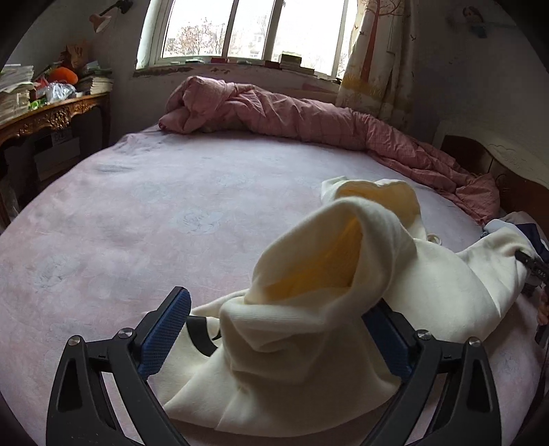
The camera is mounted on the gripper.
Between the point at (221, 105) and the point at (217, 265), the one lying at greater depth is the point at (221, 105).
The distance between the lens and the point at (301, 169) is 540 millimetres.
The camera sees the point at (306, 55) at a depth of 1016 millimetres.
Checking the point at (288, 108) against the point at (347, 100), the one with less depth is the point at (288, 108).
